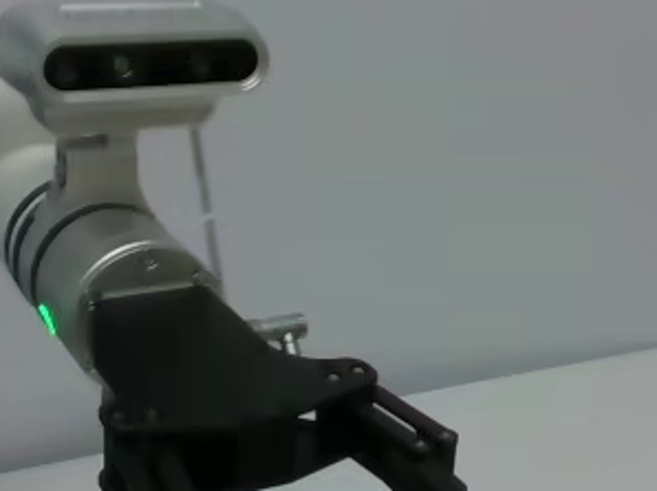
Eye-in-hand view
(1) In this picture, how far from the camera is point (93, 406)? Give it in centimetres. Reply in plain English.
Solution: The camera is 90.9 centimetres from point (93, 406).
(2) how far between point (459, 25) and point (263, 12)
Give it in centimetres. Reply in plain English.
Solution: Just about 13.3 centimetres.
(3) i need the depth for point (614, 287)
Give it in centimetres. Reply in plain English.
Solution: It's 95.6 centimetres away.
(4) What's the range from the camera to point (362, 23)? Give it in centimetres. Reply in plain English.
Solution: Close to 89.4 centimetres.
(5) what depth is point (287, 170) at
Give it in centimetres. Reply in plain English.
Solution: It's 90.8 centimetres away.
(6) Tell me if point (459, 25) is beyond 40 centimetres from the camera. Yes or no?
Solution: yes
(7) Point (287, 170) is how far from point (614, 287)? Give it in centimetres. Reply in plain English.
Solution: They're about 25.0 centimetres apart.
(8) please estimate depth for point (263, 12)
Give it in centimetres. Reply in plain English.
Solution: Estimated at 88.3 centimetres.
